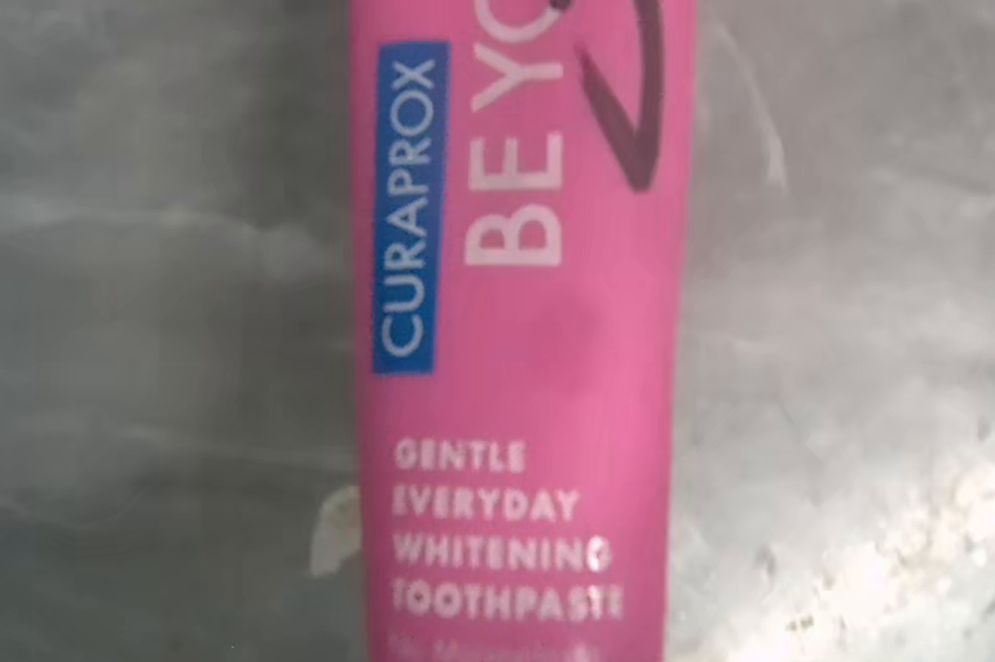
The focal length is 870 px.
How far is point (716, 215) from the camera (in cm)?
14.2
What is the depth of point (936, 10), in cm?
14.7
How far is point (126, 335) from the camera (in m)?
0.134
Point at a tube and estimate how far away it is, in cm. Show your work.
Location: (511, 126)
Edges: (352, 282), (678, 282)
Apparent size = 678 - 352 = 326 px
Real size ≈ 3.1 cm
Depth = focal length × real size / apparent size = 870 × 3.1 / 326 = 8.3 cm
